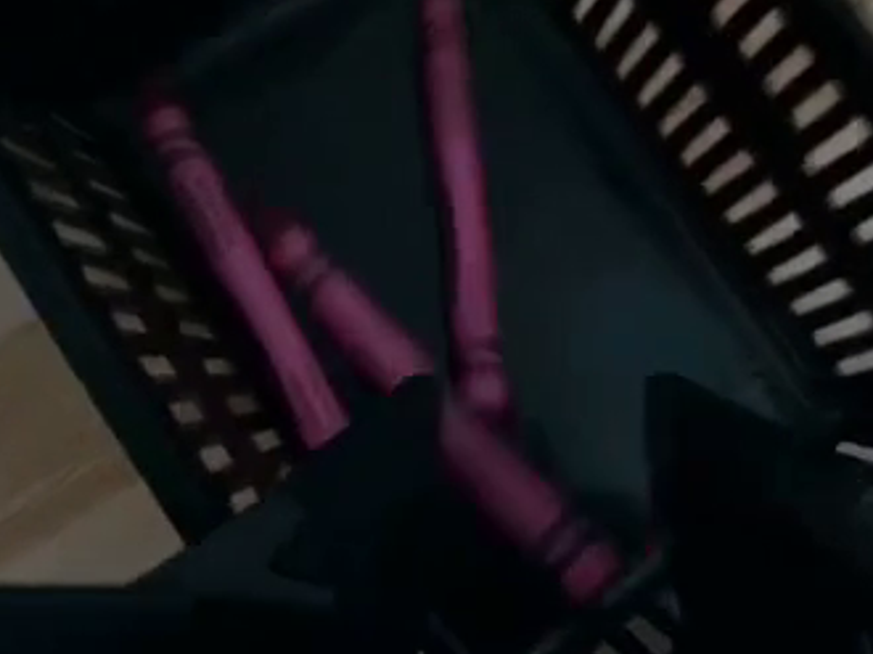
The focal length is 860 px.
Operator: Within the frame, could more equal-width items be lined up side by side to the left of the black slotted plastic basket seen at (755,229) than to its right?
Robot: Yes.
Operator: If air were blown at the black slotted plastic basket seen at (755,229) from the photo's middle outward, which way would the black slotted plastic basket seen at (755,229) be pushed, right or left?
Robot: Right.
